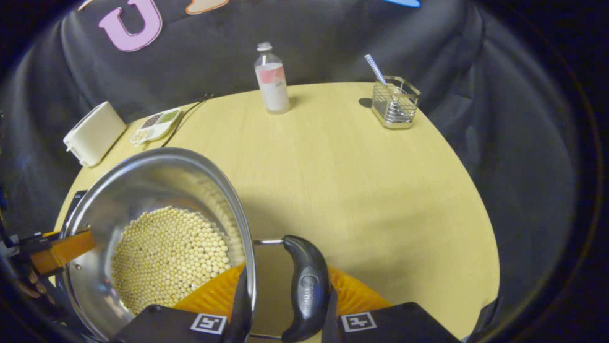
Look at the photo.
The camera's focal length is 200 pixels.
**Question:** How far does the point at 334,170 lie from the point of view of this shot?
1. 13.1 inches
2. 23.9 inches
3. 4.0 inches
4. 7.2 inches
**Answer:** 1. 13.1 inches

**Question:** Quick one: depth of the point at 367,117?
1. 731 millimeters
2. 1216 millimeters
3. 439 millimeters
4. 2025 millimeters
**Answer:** 3. 439 millimeters

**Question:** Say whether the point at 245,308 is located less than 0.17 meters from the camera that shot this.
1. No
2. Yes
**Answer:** 2. Yes

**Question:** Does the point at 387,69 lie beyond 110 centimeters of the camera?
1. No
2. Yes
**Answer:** 1. No

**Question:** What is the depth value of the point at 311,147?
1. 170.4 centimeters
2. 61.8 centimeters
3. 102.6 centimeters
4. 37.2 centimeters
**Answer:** 4. 37.2 centimeters

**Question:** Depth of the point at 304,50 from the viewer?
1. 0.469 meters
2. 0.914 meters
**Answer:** 1. 0.469 meters

